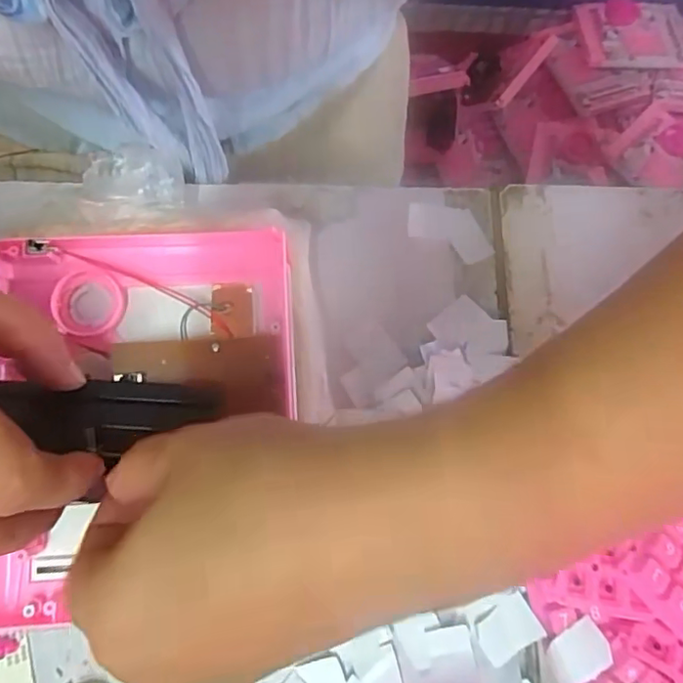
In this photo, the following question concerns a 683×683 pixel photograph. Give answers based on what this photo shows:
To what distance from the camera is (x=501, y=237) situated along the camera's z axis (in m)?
0.317

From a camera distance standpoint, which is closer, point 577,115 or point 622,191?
point 622,191

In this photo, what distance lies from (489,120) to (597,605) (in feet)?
2.707

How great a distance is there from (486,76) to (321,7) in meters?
0.800

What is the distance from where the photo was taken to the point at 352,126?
0.405 meters

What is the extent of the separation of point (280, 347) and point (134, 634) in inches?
5.25

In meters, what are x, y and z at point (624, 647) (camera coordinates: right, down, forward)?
(0.124, 0.133, 0.271)

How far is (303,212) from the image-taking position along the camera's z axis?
31.2 centimetres

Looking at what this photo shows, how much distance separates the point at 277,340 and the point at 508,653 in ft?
0.593

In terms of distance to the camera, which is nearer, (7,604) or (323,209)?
(7,604)

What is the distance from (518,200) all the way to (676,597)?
7.83 inches

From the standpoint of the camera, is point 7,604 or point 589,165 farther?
point 589,165

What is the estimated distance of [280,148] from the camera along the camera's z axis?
383 millimetres

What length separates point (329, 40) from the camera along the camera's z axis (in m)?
0.246

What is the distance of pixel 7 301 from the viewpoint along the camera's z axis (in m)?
0.196

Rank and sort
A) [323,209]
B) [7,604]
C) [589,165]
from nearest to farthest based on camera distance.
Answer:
1. [7,604]
2. [323,209]
3. [589,165]

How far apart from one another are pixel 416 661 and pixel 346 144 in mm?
319

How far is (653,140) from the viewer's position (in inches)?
32.60

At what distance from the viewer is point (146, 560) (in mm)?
149

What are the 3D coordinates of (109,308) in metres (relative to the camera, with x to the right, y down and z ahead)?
(-0.111, -0.018, 0.267)

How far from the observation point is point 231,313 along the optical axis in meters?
0.266

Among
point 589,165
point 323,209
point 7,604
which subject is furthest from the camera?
point 589,165

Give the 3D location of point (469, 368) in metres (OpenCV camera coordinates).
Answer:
(0.065, 0.012, 0.301)
